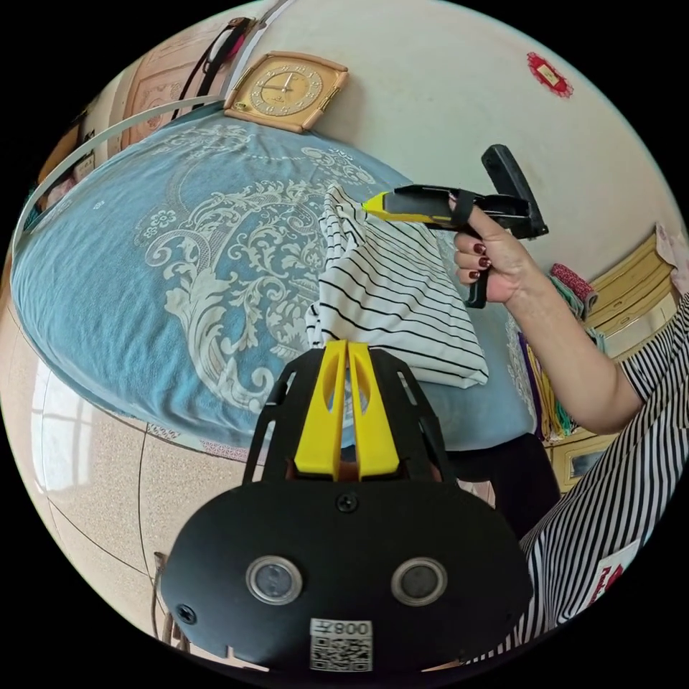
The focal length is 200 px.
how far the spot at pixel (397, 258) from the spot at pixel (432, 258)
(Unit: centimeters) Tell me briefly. Close to 17.9 centimeters.
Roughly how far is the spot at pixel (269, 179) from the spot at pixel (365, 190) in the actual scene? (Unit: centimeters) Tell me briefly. Roughly 31.6 centimeters in a straight line.
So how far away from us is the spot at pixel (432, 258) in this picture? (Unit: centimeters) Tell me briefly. 47.9 centimeters, roughly.
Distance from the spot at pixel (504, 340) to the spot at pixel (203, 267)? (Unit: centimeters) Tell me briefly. Estimated: 84.0 centimeters.
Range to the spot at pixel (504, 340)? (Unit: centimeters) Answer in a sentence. The camera is 58.7 centimeters from the spot at pixel (504, 340).
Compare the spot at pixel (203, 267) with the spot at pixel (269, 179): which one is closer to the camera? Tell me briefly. The spot at pixel (203, 267).
